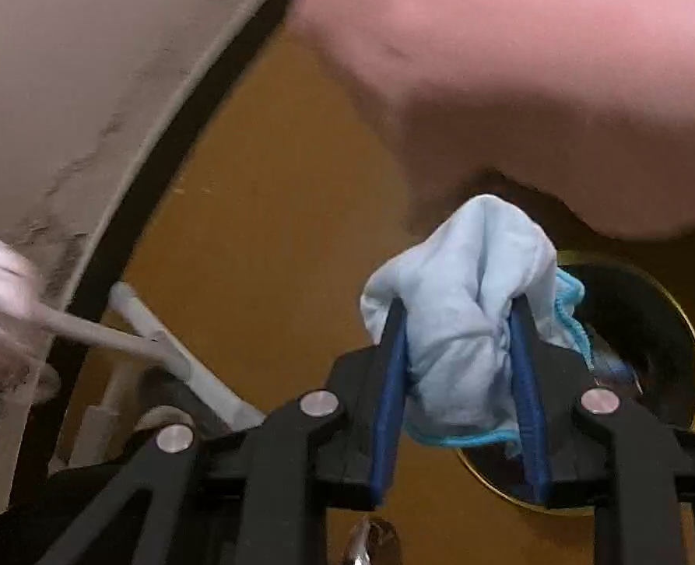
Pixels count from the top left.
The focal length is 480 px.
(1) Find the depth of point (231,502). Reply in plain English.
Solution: In camera coordinates, point (231,502) has a depth of 7.5 centimeters.
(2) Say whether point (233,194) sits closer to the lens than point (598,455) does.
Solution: No
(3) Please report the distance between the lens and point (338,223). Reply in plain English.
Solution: By my estimate, point (338,223) is 80.7 centimeters from the camera.
